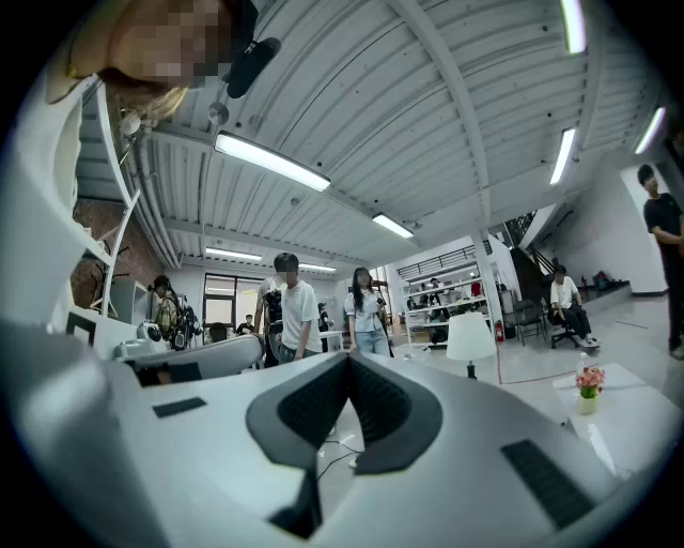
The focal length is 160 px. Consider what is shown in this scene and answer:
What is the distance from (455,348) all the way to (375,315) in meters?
1.172

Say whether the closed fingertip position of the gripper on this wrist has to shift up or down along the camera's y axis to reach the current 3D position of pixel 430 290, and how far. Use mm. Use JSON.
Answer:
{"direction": "down", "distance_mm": 394}

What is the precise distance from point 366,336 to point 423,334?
8.814 ft

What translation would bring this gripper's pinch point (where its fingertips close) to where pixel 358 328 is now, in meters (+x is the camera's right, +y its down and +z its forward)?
(0.146, 0.555, 1.588)

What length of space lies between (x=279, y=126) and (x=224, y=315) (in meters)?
4.890

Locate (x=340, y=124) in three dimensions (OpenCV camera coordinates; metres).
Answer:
(-0.056, -1.520, 1.326)

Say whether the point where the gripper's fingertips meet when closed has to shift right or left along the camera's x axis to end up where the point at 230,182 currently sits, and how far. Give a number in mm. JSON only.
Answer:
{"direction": "left", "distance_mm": 1581}

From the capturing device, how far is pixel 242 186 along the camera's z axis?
189.4cm

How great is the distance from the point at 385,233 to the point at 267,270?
3778 millimetres

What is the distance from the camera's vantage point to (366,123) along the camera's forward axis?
133.0 cm

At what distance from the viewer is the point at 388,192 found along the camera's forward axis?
94.14 inches

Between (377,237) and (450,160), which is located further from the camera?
(377,237)

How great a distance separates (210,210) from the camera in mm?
2153

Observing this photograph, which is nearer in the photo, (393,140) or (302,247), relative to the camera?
(393,140)

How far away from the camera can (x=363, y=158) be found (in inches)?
69.78

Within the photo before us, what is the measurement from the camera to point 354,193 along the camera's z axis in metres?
2.366

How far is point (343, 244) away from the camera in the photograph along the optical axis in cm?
400.9

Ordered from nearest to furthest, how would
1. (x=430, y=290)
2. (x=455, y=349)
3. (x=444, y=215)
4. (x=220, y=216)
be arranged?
(x=455, y=349) → (x=220, y=216) → (x=444, y=215) → (x=430, y=290)

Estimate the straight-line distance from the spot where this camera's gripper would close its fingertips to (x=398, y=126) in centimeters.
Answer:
213.6

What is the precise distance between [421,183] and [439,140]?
76.4 cm

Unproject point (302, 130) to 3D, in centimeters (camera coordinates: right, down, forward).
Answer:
(-44.5, -147.7, 133.3)

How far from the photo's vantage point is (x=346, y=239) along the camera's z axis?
3.764 m

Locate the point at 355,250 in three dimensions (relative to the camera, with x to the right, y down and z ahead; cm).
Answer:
(26.8, -58.8, 447.5)

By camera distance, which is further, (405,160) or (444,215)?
(444,215)

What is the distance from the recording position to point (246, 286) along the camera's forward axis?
15.119 ft

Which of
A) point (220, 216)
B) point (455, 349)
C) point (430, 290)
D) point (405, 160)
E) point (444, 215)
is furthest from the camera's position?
point (430, 290)

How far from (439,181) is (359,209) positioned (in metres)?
1.382
